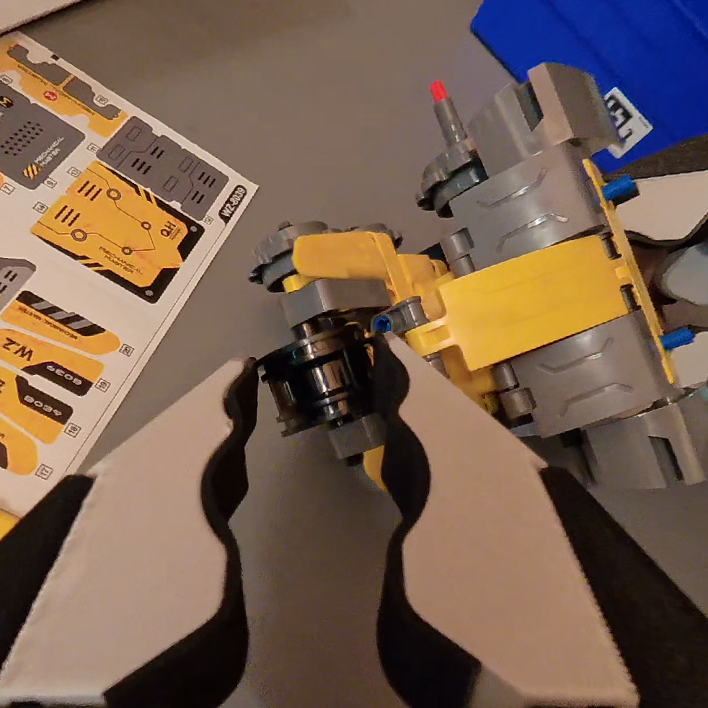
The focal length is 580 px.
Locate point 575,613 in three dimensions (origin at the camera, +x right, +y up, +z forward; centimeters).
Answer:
(2.7, -3.3, 7.1)

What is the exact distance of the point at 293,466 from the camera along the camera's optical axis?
235mm

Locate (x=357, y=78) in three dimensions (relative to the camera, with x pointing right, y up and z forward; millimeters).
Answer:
(0, 168, 384)

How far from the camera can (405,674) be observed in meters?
0.070

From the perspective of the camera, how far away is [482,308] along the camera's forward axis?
164 millimetres

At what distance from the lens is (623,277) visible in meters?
0.168

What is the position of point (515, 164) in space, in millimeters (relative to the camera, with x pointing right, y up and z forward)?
(45, 52, 175)

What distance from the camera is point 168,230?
0.261m

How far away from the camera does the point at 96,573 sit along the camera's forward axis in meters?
0.072

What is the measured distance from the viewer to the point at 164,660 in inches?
2.41

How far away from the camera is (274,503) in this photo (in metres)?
0.223

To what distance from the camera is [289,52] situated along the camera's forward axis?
0.363 meters
